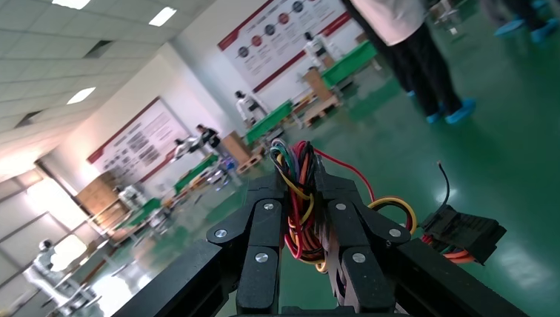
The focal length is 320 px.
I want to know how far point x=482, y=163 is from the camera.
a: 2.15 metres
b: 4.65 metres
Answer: a
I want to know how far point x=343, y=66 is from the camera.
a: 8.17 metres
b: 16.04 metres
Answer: a
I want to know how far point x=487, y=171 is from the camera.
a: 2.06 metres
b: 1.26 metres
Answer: a
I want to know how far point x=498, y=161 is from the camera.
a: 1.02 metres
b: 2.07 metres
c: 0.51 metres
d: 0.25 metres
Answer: b
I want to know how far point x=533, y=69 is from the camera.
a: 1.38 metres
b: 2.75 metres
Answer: b
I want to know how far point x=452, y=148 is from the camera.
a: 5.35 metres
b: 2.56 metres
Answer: b
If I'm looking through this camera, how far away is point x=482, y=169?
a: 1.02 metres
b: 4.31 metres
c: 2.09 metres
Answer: c
